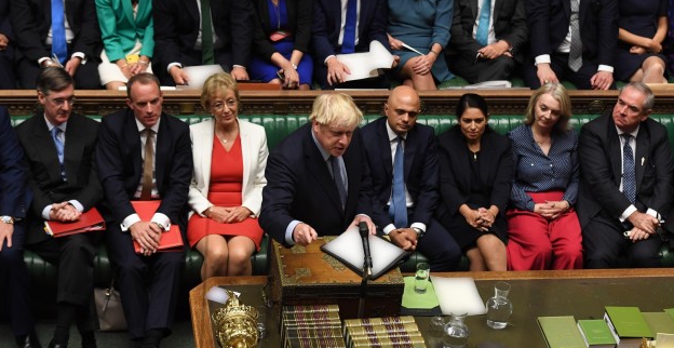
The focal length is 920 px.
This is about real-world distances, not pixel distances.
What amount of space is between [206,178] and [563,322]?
74.0 inches

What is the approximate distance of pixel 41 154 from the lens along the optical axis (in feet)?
14.0

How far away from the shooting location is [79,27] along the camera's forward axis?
17.8ft

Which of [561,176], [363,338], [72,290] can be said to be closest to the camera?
[363,338]

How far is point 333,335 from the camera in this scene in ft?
10.2

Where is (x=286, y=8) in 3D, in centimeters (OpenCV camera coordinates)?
(-30, -100, 551)

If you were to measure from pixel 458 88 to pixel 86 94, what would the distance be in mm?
2092

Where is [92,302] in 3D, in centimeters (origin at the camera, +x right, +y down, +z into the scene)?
(-115, 60, 430)

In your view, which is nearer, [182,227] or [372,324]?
[372,324]

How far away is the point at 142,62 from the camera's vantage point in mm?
5353

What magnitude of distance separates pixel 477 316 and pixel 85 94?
237cm

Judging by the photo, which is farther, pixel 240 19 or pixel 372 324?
pixel 240 19

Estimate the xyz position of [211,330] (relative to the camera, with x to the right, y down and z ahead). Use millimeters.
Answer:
(-459, 569, 3335)

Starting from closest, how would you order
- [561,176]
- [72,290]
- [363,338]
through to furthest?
[363,338]
[72,290]
[561,176]

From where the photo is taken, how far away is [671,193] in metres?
4.76

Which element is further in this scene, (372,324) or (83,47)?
(83,47)

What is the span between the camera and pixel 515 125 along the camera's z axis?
4.99 meters

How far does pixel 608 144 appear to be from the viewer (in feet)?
15.7

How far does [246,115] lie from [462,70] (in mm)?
1680

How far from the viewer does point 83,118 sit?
439 cm

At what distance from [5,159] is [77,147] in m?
0.32

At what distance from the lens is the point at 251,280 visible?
3652mm

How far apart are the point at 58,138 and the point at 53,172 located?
0.16 meters
